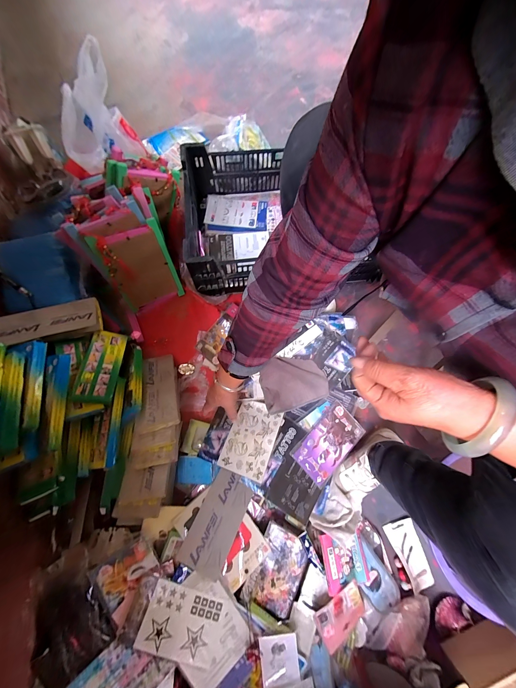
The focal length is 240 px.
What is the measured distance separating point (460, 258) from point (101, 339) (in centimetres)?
65.4

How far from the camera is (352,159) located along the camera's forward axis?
0.541 ft

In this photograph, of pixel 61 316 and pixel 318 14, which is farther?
pixel 318 14

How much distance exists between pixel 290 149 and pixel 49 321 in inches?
23.84

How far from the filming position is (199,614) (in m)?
0.44

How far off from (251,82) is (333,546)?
1703mm

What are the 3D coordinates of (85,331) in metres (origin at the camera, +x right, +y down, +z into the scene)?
(-0.398, -0.029, 0.558)

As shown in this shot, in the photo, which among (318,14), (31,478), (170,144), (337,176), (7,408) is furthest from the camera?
(318,14)

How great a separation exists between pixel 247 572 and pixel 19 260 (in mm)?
883

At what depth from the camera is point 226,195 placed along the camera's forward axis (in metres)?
0.81

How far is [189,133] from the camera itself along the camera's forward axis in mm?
943

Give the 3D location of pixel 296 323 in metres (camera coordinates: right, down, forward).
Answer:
(0.054, -0.028, 0.336)

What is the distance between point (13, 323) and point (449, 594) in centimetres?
113.3

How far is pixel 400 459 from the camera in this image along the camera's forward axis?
1.475 ft

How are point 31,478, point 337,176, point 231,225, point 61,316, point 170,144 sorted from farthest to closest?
point 170,144, point 231,225, point 61,316, point 31,478, point 337,176

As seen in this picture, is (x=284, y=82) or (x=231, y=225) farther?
(x=284, y=82)

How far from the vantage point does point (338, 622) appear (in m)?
0.46

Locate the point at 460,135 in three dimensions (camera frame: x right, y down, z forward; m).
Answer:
(0.110, -0.114, 0.130)

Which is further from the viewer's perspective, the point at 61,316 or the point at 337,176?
the point at 61,316

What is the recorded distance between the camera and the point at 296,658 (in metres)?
0.45

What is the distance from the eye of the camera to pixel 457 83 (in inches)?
4.75

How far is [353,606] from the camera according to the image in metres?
0.47

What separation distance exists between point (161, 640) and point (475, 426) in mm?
615
